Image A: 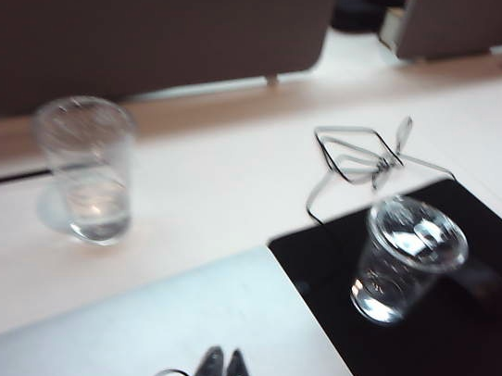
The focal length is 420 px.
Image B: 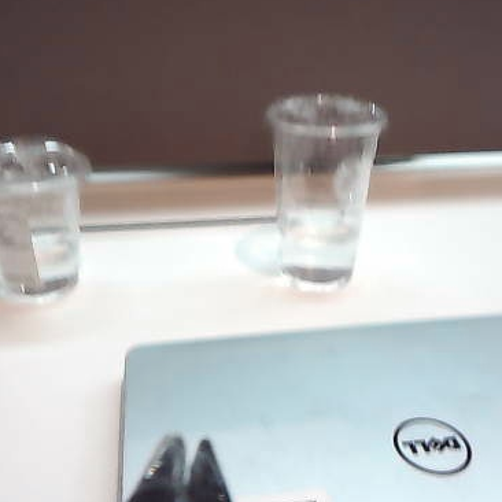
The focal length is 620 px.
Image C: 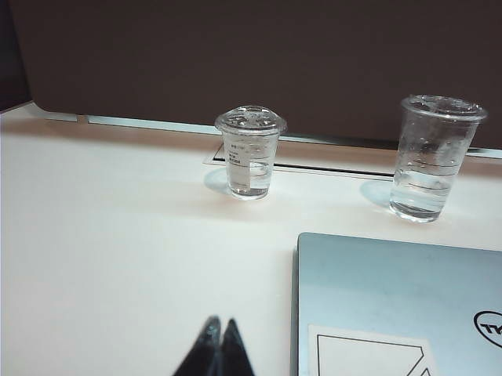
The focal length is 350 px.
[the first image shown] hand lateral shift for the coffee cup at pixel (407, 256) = Right 137 mm.
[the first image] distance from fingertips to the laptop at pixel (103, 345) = 347 mm.
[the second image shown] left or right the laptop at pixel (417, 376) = Right.
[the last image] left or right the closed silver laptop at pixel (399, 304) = Right.
